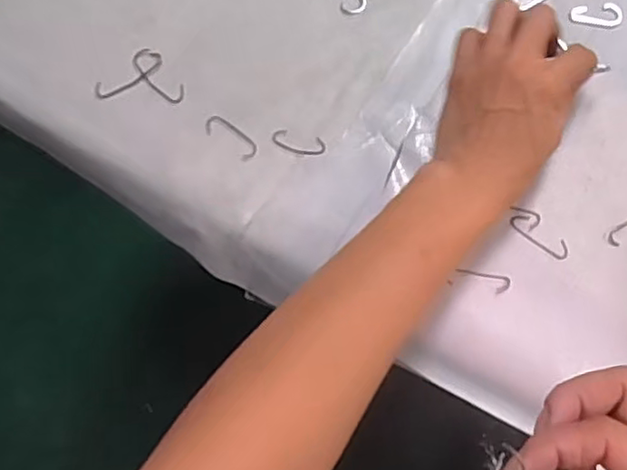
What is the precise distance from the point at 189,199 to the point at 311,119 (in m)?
0.10

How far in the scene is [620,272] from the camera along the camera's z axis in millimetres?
365

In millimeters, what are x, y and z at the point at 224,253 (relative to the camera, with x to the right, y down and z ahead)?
(-56, 11, 435)

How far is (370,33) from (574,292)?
0.23 meters

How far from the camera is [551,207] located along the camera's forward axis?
1.258ft

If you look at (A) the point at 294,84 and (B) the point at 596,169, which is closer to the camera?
(B) the point at 596,169

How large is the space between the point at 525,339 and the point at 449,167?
0.12 m

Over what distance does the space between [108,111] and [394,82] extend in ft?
0.64

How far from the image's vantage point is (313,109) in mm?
435

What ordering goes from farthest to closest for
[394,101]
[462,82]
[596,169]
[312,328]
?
[394,101] > [596,169] > [462,82] > [312,328]

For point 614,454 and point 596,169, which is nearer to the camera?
point 614,454

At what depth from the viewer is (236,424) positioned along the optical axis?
26.4cm

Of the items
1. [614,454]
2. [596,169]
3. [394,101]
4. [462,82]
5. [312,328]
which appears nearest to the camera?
[614,454]

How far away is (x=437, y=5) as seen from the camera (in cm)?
44.0

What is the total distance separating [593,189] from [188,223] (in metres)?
0.27

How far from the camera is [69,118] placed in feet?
1.52

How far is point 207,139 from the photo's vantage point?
1.442 feet

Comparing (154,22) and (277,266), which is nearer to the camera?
(277,266)

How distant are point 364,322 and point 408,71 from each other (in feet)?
0.69

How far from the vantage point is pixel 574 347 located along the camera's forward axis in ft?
1.17

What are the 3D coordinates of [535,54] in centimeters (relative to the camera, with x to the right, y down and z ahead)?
(12.2, -10.0, 33.0)

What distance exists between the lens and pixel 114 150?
1.496ft

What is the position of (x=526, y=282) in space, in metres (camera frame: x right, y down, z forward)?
(0.131, 0.030, 0.374)
